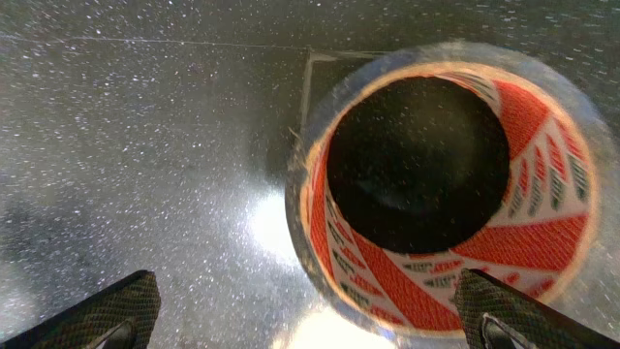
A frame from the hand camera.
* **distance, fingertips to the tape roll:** 36 millimetres.
